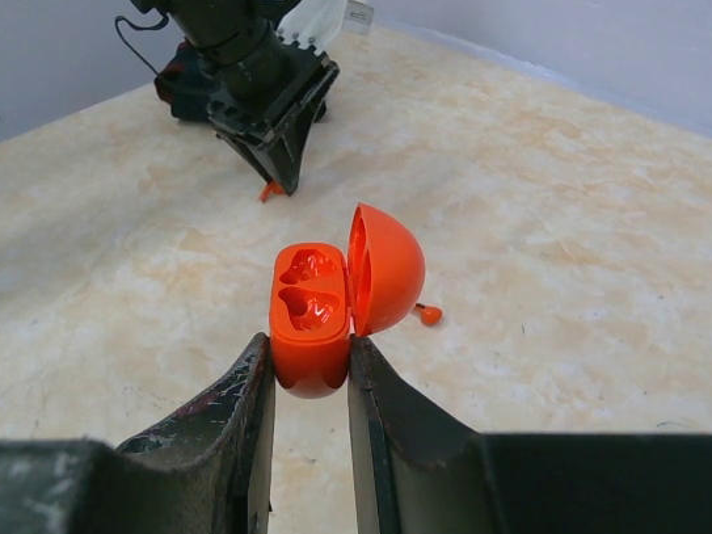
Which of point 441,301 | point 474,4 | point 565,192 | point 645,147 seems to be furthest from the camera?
point 474,4

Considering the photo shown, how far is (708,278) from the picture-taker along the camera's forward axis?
40.0cm

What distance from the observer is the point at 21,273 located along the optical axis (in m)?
0.425

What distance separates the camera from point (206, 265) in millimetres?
424

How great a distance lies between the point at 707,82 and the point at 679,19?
68 millimetres

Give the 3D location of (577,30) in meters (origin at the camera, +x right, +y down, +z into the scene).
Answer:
(0.252, -0.269, 0.596)

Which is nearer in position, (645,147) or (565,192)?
(565,192)

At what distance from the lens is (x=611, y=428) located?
315 mm

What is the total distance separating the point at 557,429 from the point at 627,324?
0.106 metres

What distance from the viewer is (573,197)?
474 mm

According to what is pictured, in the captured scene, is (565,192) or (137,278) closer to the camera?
(137,278)

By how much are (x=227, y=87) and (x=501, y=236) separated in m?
0.253

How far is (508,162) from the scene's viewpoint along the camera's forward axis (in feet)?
1.695

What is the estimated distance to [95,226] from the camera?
0.466 m

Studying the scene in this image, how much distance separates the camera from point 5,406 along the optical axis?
33.4 cm

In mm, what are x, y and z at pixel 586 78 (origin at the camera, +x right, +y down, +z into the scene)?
(271, -222, 615)

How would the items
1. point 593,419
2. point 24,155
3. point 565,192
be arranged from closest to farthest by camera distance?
point 593,419 < point 565,192 < point 24,155

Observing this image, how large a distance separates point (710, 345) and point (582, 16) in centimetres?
40.4

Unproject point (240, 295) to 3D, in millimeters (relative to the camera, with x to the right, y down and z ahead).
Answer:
(-91, 23, 399)

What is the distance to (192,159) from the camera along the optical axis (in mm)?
541

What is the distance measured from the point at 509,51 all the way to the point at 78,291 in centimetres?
58.5

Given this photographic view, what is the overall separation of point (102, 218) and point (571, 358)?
41.8 centimetres

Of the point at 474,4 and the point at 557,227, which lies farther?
the point at 474,4
